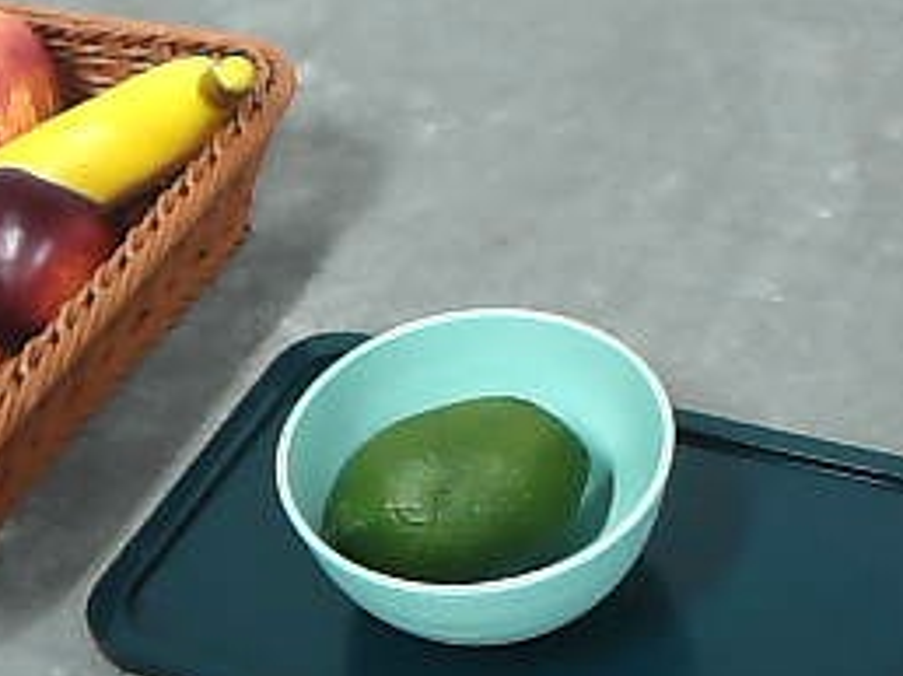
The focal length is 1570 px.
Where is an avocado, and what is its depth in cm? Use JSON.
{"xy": [460, 492], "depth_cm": 46.8}
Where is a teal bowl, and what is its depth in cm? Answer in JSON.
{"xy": [554, 362], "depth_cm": 50.3}
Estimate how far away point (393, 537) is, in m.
0.47
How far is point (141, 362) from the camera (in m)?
0.60
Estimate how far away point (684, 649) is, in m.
0.49
